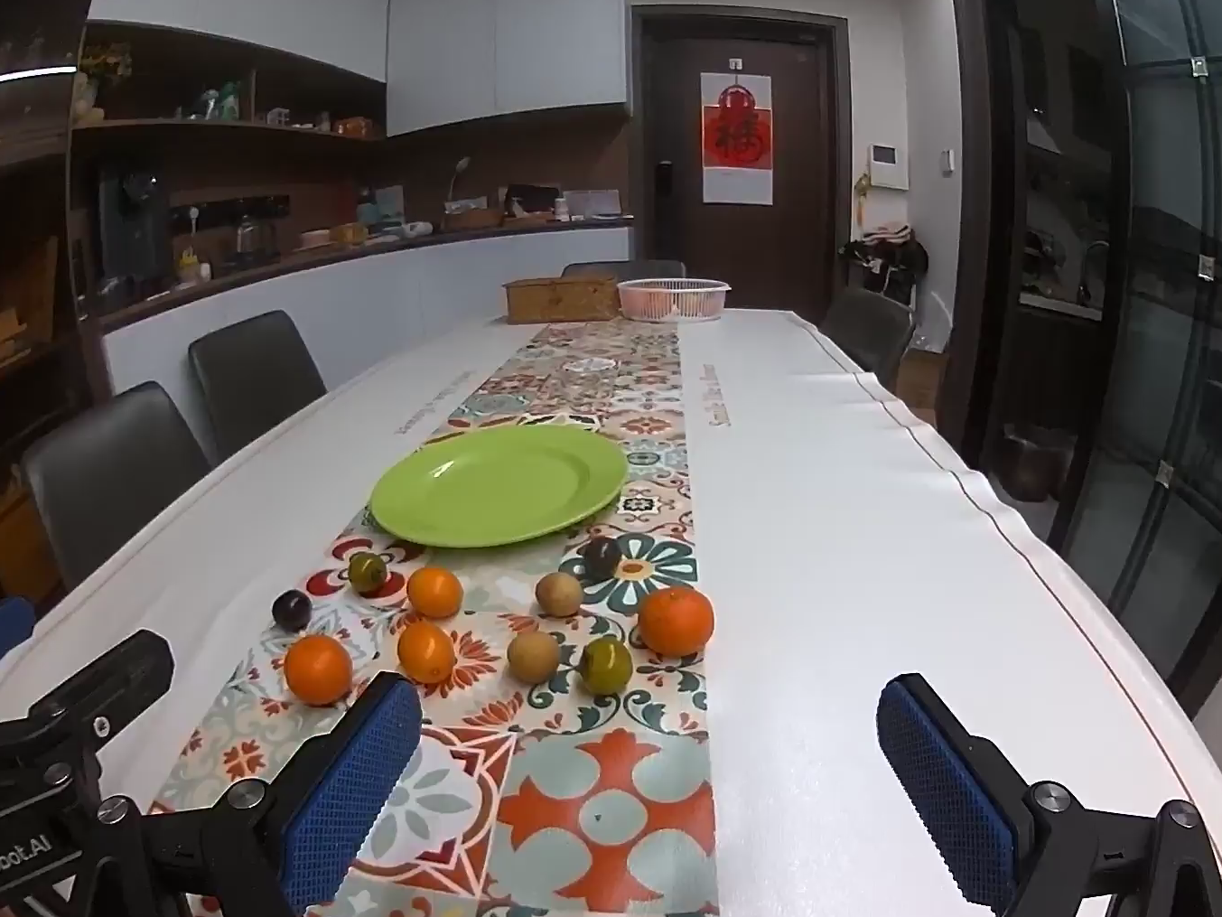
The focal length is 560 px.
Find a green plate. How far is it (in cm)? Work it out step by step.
Location: (493, 486)
Endpoints: (371, 510), (625, 459)
Apparent size = sqrt((625 - 371)^2 + (510 - 459)^2) = 259 px
Physical size ≈ 22.1 cm
Distance = focal length * physical size / apparent size = 560 * 22.1 / 259 = 47.8 cm
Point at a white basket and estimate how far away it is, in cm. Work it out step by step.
Location: (668, 298)
Endpoints: (620, 300), (724, 300)
Apparent size = 724 - 620 = 104 px
Physical size ≈ 24.0 cm
Distance = focal length * physical size / apparent size = 560 * 24.0 / 104 = 129.2 cm
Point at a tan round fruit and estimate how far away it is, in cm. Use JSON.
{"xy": [533, 653], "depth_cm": 27.6}
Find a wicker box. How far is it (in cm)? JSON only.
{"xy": [548, 298], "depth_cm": 122.5}
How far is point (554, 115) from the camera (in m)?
1.849
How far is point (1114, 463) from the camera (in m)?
1.102
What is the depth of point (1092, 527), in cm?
121.6
